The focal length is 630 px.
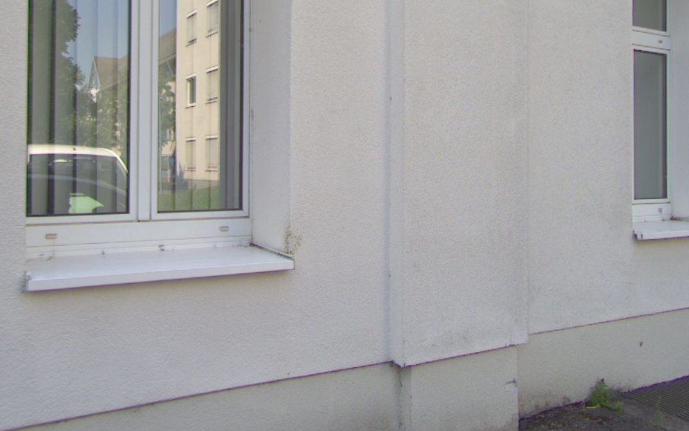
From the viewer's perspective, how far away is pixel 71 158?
3225 millimetres

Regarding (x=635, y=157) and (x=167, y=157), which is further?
(x=635, y=157)

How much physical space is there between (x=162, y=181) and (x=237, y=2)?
105 centimetres

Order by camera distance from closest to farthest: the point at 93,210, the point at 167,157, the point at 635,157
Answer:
1. the point at 93,210
2. the point at 167,157
3. the point at 635,157

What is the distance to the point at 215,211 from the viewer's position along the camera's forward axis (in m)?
3.17

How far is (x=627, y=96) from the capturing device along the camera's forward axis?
564cm

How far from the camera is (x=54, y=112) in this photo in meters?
3.10

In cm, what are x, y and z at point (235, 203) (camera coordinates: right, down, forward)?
(-58, -6, 327)

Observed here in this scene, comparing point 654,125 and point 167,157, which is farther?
point 654,125

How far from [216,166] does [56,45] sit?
1.09 meters

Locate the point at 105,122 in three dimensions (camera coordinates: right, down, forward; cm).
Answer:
(-129, -47, 327)

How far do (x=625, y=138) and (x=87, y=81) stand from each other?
446cm

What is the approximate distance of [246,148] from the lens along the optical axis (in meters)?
3.20

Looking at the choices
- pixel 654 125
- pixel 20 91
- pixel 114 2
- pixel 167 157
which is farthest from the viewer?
pixel 654 125

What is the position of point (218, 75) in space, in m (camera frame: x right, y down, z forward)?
(-0.75, -0.80, 3.66)

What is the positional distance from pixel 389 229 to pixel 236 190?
2.63 feet

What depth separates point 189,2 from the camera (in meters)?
3.57

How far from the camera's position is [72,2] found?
3.15 metres

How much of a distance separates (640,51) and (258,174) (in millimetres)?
3833

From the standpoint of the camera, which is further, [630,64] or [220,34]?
[630,64]

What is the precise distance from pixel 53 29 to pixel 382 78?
68.2 inches

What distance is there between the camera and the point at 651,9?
5337mm

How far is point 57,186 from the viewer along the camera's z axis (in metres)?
3.21
